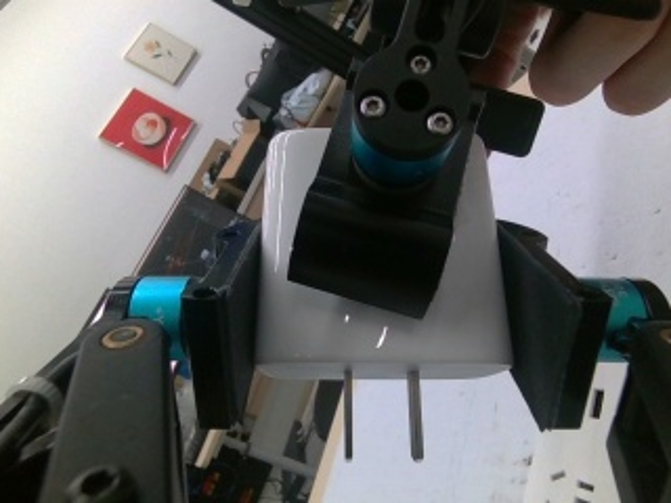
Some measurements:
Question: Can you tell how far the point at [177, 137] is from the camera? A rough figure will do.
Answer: Around 3.4 m

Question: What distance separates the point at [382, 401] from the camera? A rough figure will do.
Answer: Around 0.4 m

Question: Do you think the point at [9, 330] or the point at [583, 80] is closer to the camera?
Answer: The point at [583, 80]

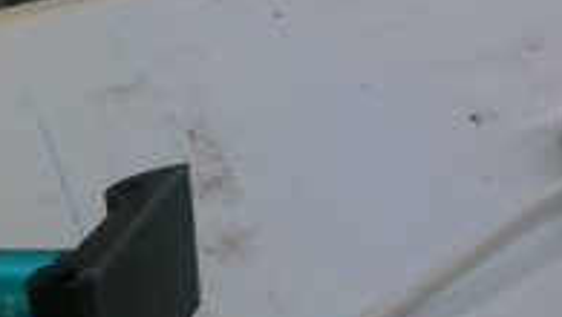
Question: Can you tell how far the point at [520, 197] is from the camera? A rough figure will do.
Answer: Around 0.2 m

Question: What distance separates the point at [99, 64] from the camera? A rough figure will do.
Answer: Around 0.4 m

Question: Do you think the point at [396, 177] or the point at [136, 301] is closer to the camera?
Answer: The point at [136, 301]

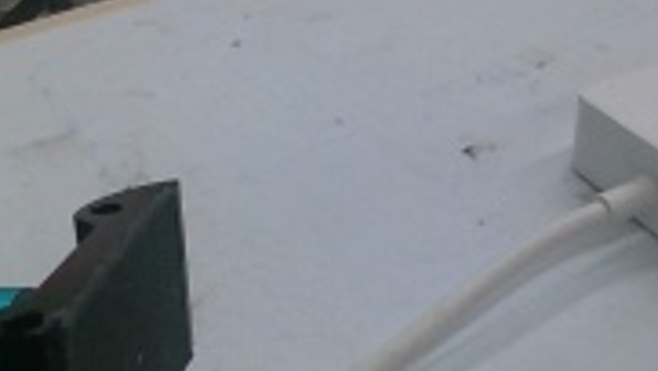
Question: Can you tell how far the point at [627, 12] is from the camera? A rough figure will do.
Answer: Around 0.4 m

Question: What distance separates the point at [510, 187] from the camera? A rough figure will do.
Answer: Around 0.3 m

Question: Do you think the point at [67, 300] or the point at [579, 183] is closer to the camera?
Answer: The point at [67, 300]

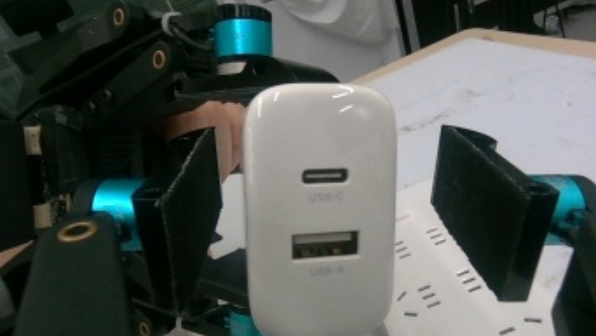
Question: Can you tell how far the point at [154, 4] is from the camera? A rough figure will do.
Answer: Around 1.9 m

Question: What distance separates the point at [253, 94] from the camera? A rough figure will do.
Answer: Around 0.1 m

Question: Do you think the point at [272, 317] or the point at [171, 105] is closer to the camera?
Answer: The point at [272, 317]

